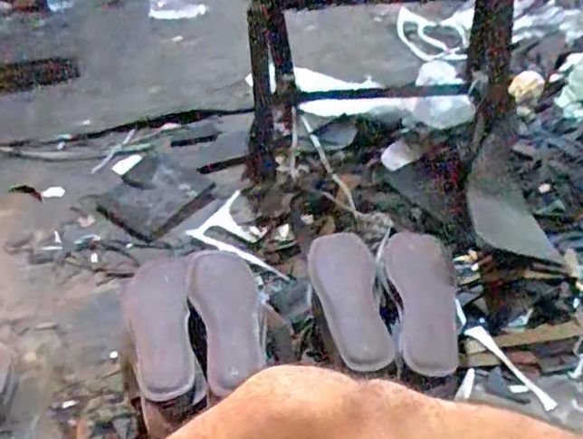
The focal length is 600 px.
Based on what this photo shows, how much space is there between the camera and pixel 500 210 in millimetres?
939

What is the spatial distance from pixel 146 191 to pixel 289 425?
0.889m

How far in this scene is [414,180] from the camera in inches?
39.86

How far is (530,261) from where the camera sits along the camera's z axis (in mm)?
852

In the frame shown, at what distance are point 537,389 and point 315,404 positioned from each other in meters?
0.527

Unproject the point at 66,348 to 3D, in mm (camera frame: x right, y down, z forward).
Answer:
(-319, 183, 852)

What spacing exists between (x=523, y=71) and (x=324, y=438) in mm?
1148

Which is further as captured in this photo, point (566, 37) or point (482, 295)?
point (566, 37)

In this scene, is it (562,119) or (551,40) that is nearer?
(562,119)

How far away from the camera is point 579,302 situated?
797 mm

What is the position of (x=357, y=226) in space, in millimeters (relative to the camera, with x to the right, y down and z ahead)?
(105, 11, 958)

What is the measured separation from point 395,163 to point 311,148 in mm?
203

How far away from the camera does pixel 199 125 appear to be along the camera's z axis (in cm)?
124.1

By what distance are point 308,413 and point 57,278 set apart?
0.782 meters

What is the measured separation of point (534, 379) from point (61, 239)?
784mm

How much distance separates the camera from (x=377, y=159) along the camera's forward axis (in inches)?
41.01

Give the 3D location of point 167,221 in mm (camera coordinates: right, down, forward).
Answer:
(-226, 4, 1089)

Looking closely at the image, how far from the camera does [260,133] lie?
1.182m

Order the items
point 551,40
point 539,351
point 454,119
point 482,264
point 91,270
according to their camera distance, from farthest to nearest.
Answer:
point 551,40 → point 454,119 → point 91,270 → point 482,264 → point 539,351

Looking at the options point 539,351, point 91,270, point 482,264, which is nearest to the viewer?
point 539,351

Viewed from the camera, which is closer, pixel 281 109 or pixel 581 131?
pixel 581 131

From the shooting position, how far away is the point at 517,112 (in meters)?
1.111

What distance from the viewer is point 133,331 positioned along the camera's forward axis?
0.837 meters
